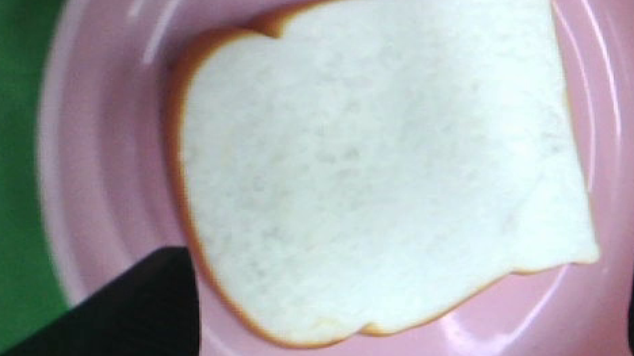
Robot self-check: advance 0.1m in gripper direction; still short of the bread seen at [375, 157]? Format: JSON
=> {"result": false}
